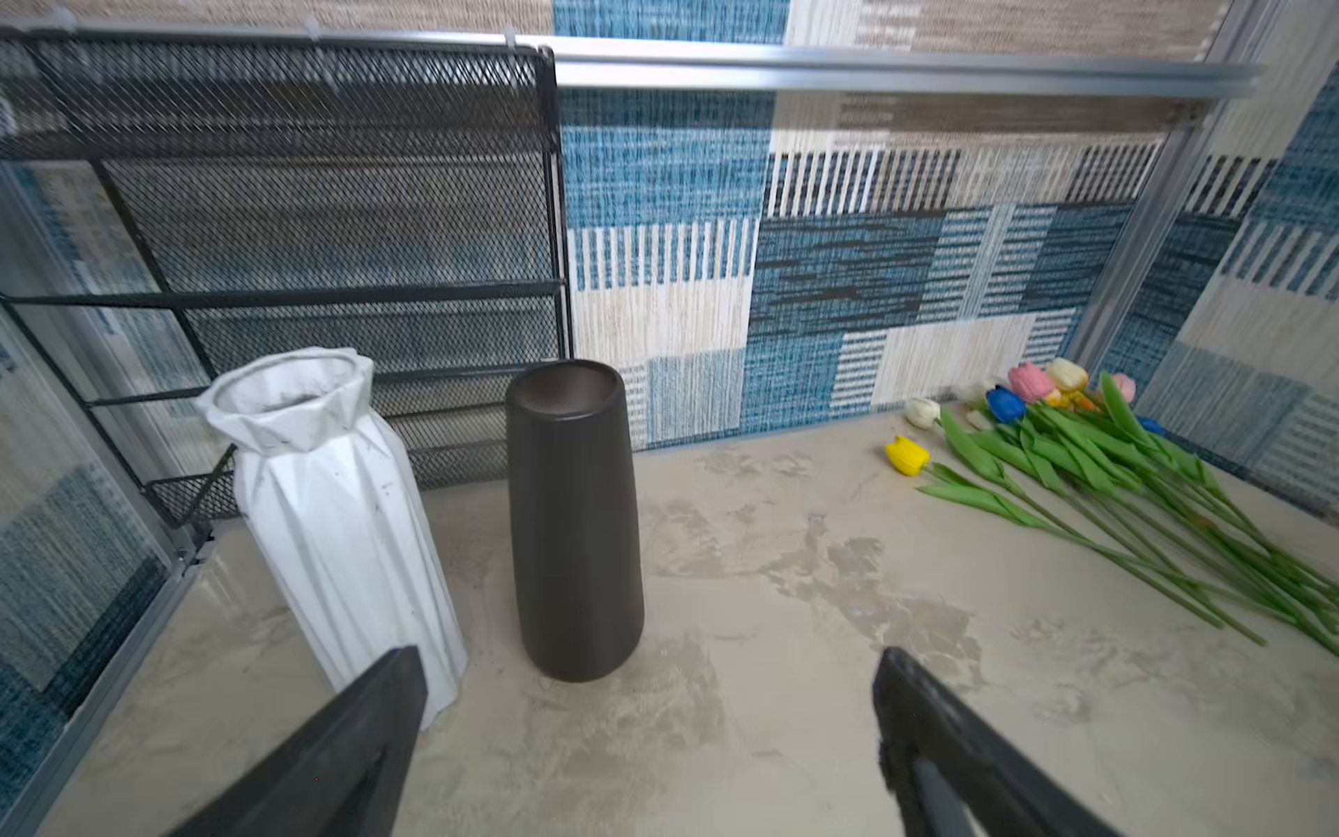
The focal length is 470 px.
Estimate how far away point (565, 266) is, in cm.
44.7
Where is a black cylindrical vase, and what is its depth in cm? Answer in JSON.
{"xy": [569, 446], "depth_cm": 26.2}
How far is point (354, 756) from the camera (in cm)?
7.1
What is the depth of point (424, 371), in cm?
47.5
